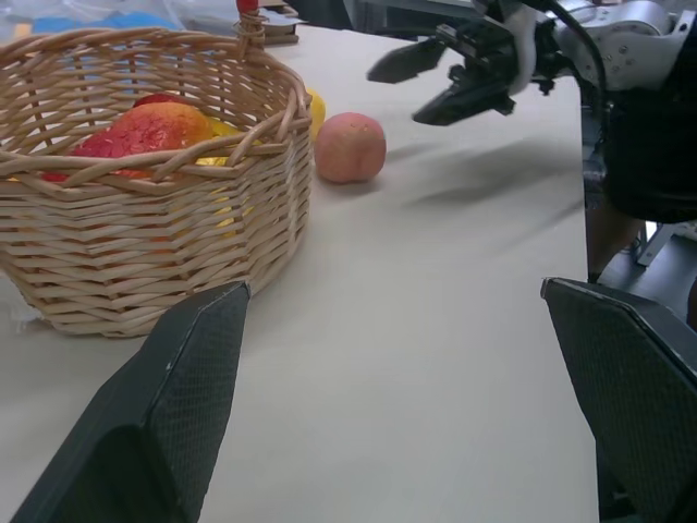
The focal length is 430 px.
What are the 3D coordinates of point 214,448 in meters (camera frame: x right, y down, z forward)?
(-0.024, 0.033, 0.076)

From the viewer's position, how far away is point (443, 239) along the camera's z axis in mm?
314

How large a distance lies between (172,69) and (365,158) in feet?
0.512

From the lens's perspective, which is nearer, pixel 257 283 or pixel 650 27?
pixel 257 283

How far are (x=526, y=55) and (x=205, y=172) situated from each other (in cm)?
27.3

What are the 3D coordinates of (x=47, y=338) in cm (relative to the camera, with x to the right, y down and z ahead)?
(-15.6, 3.9, 22.2)

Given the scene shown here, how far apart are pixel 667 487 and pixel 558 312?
0.039 m

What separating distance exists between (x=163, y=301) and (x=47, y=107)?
0.167 metres

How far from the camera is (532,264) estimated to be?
30.4cm

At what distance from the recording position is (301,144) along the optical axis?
0.227 m

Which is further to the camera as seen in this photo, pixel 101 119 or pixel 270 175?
pixel 101 119

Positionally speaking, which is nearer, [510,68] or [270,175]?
[270,175]

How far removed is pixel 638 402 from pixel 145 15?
2.268ft

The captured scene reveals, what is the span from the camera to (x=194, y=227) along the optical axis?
19.2cm

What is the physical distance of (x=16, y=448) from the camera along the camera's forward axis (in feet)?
0.598

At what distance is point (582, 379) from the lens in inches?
3.33

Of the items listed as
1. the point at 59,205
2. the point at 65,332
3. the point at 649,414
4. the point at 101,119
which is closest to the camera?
the point at 649,414

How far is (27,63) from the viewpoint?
0.256 metres

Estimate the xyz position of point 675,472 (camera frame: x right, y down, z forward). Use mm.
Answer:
(47, 30, 61)

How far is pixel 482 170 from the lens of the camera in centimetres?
39.6

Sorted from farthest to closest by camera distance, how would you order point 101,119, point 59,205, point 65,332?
point 101,119 → point 65,332 → point 59,205

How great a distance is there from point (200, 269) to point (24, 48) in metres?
0.181

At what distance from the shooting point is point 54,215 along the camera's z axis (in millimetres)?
175
